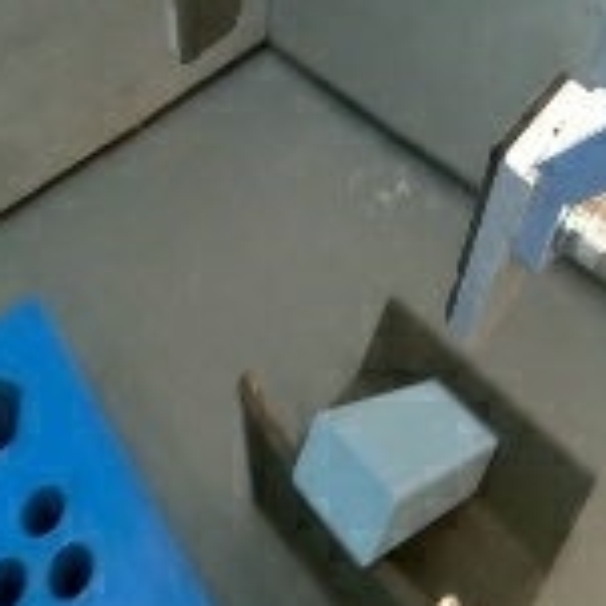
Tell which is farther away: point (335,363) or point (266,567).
Point (335,363) is further.
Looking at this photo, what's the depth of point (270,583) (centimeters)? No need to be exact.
About 30cm.
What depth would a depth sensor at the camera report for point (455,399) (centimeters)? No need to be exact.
I'd estimate 32cm.
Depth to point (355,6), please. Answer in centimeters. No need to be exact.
That's 50cm.
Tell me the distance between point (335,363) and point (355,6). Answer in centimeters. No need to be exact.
It comes to 24cm.
